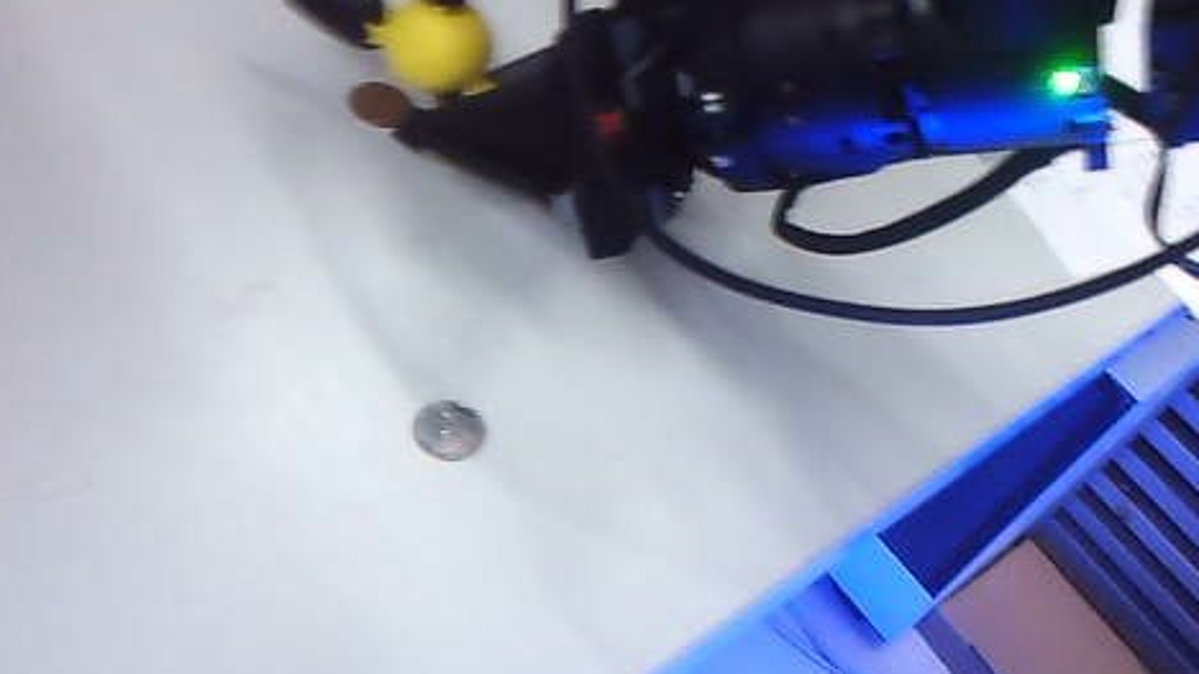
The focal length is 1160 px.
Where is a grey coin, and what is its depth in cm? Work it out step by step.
Pixel: (447, 426)
Opposite edges: (411, 431), (488, 431)
Size in pixels = 488 - 411 = 77 px
Actual size ≈ 2.0 cm
Distance from the camera = focal length * actual size / size in pixels = 1160 * 2.0 / 77 = 30.1 cm
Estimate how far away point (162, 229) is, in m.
0.32
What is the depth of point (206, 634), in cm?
26.3
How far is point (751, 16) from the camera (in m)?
0.30
